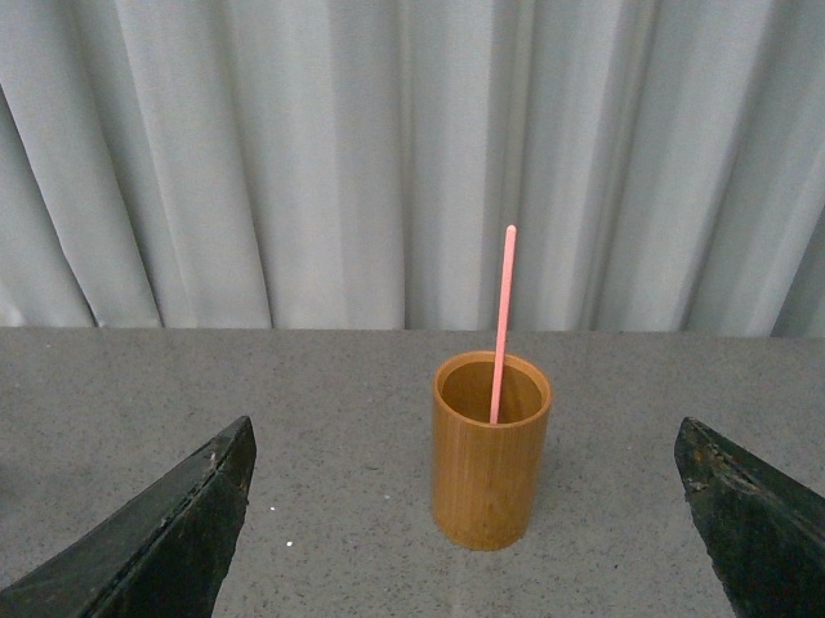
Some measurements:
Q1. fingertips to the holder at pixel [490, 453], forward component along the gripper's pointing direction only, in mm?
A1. 168 millimetres

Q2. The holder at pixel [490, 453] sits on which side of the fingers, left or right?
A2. right

